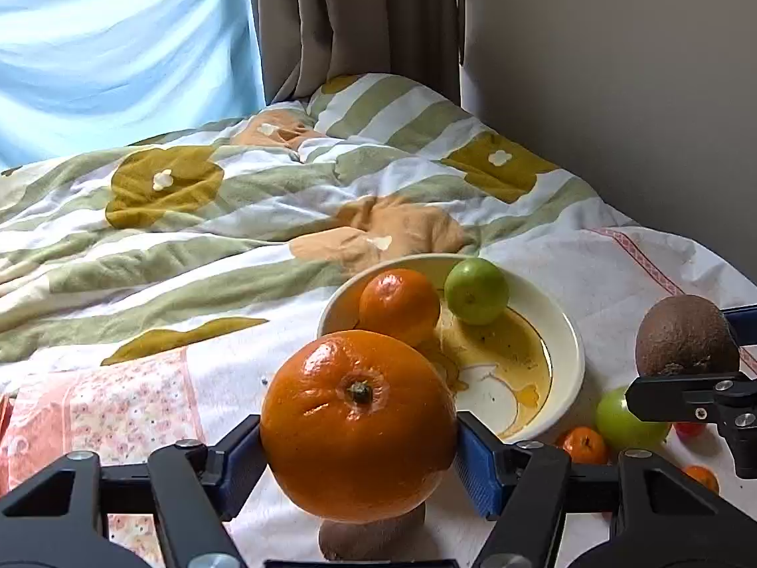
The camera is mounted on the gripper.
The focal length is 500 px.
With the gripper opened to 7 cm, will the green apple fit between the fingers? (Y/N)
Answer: Y
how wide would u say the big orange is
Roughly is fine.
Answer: 5 cm
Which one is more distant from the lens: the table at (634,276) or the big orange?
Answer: The table
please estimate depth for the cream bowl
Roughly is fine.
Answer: 35 cm
